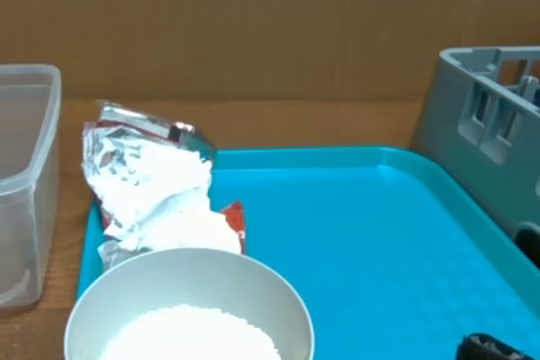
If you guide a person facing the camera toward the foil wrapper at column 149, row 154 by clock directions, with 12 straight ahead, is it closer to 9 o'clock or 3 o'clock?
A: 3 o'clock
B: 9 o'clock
A
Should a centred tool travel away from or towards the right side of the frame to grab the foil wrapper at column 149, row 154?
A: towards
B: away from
B
